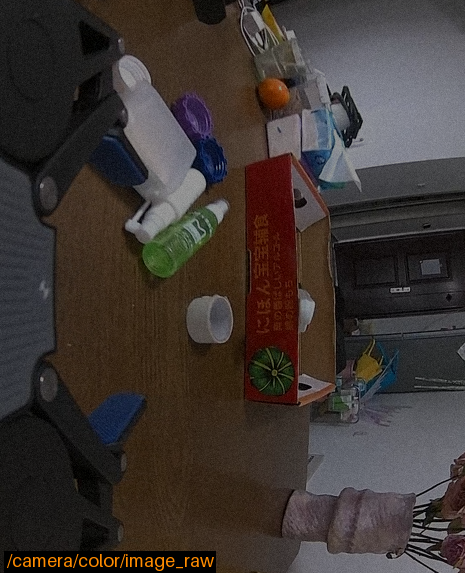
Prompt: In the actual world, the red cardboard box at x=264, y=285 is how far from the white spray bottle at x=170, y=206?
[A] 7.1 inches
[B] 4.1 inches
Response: A

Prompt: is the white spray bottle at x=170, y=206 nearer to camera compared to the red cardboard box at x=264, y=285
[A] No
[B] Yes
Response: B

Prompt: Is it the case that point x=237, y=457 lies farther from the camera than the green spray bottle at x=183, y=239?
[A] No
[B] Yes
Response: B

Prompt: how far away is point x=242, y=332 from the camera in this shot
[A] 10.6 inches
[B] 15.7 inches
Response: B

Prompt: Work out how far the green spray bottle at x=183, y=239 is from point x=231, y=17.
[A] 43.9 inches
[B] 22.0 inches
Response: B

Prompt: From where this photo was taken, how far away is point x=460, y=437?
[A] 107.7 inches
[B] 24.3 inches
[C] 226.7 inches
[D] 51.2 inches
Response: D

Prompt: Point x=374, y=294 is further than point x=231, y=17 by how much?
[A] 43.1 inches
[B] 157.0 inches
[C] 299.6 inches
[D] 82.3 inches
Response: B

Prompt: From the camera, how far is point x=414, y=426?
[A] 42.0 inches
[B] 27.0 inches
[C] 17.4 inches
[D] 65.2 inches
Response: D

